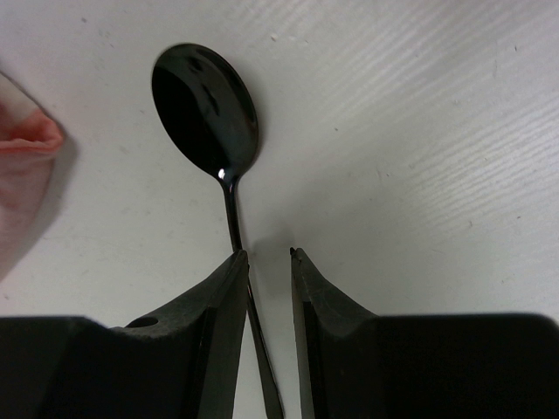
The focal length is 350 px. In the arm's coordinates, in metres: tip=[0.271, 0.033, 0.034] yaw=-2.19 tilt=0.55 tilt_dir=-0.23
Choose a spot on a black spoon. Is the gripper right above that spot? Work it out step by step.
Black spoon: pixel (204, 110)
Where the gripper would land: (276, 243)
Error right in the image ≈ -0.021 m
Error up in the image ≈ 0.062 m
Image right, in the arm's axes = (cos(yaw), sin(yaw)) = (cos(-2.19), sin(-2.19)) = (-0.580, -0.814)
Image up, in the arm's axes = (-sin(yaw), cos(yaw)) = (0.814, -0.580)
Move = error right * image right + error up * image up = -0.021 * (-0.580, -0.814) + 0.062 * (0.814, -0.580) = (0.063, -0.019) m
Goal = tip + move = (0.271, 0.033) + (0.063, -0.019) = (0.334, 0.014) m
Length of the move = sqrt(0.063^2 + (-0.019)^2) = 0.066 m
Lined up (within 0.02 m)? 0.066 >= 0.02, so no
